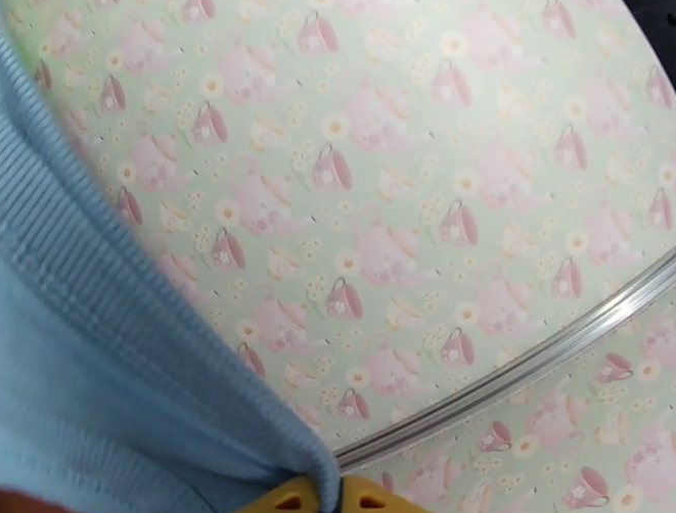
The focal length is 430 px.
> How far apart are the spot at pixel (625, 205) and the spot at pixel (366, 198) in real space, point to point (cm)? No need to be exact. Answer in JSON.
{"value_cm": 39}
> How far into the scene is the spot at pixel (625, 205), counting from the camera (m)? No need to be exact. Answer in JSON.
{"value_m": 0.53}
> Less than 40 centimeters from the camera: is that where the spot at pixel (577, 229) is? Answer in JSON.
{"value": false}
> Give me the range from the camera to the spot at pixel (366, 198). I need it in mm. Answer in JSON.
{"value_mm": 586}
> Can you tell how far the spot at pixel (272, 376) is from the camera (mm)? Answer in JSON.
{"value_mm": 702}
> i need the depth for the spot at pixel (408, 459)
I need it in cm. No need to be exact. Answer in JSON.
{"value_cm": 61}
